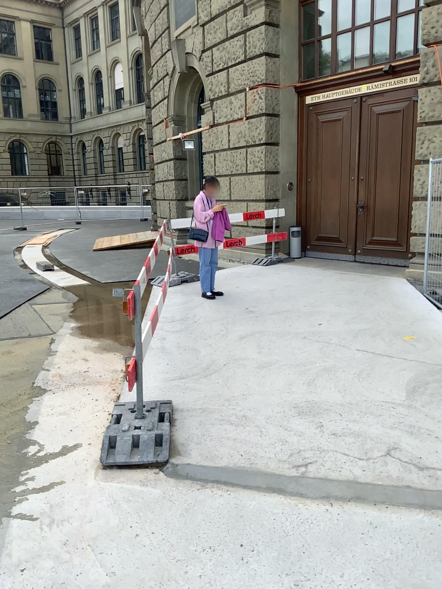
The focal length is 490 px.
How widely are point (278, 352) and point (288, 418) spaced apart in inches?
50.1

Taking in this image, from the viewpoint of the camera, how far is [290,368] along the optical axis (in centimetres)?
423

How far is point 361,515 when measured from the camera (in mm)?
2441

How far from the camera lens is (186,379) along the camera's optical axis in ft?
13.3

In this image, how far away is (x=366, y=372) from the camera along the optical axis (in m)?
4.10

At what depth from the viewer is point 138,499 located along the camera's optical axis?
2.55m

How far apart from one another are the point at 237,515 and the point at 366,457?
0.91m

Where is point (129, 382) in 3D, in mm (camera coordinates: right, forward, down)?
(-593, 3125, 569)

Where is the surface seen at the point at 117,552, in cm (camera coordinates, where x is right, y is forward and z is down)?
(-46, 216, 115)

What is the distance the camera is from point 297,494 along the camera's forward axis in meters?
2.59

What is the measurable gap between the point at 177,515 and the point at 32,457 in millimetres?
1076

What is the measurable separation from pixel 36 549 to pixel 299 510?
49.2 inches

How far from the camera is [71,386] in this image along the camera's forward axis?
4129 mm

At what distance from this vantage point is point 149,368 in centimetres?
430

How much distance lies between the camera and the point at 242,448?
3.00m

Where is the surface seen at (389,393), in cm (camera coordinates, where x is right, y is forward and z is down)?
(127, 372, 77)

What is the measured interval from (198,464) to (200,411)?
663mm
